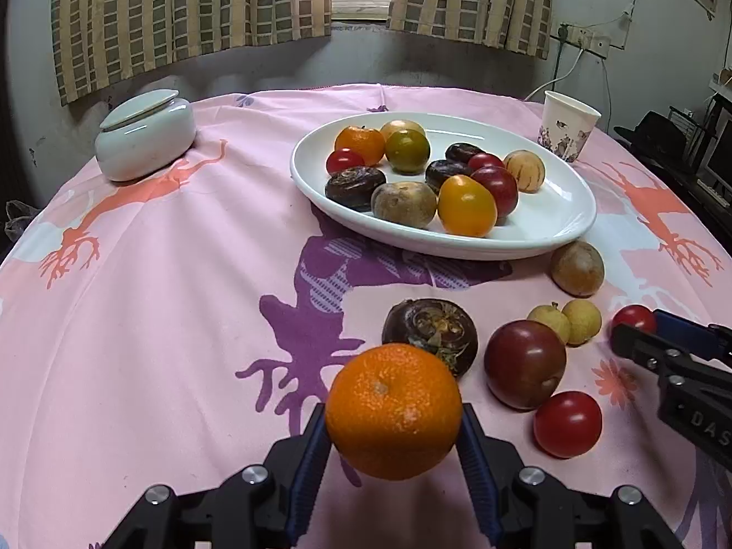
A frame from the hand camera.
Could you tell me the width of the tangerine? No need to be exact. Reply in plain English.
Approximately 4 cm.
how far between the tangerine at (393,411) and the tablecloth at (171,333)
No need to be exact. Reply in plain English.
Looks like 14 cm.
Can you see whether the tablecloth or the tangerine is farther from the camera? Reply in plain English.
My answer is the tablecloth.
